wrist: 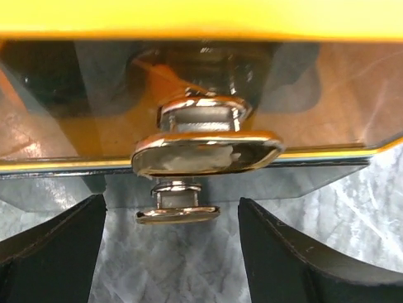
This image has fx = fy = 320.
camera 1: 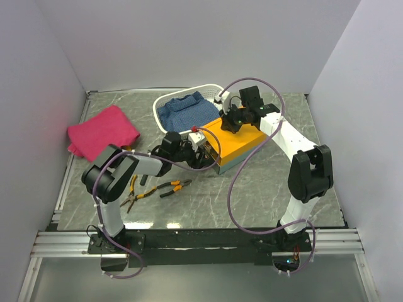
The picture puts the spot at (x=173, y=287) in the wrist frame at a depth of 6.9 inches.
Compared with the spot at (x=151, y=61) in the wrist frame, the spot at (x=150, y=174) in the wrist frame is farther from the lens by 1.1 inches.
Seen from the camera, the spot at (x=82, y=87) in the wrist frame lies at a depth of 2.6 inches.
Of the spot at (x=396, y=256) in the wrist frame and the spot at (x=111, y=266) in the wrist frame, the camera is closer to the spot at (x=111, y=266) in the wrist frame.
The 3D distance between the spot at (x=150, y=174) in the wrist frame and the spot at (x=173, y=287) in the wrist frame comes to 4.3 inches.
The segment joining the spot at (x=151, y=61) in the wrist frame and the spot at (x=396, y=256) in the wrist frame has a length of 8.3 inches.
